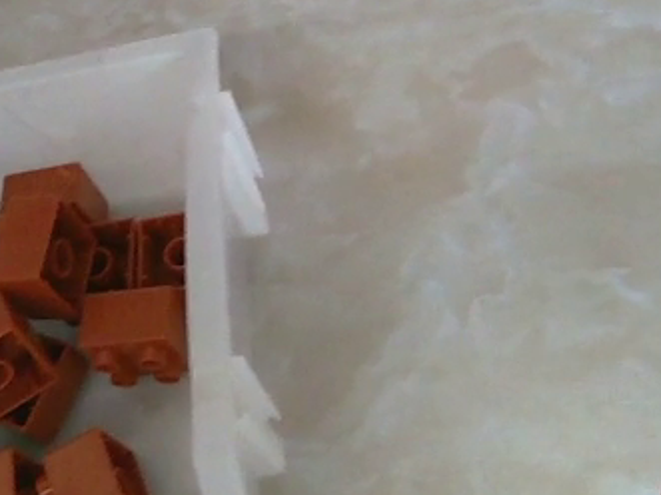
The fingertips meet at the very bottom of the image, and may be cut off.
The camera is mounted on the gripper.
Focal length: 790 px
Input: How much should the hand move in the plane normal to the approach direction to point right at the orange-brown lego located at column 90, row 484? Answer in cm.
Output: Left: 5.5 centimetres, then down: 10.9 centimetres.
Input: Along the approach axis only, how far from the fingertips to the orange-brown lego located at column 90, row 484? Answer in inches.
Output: Approx. 3.9 inches.
